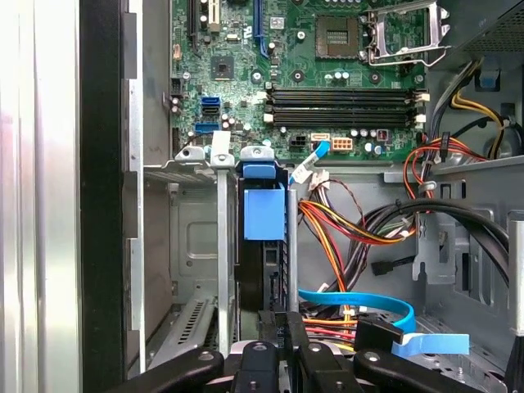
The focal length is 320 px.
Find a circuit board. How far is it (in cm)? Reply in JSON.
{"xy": [282, 44], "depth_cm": 30.8}
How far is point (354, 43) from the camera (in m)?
0.309
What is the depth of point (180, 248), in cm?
31.9
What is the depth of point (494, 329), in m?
0.228
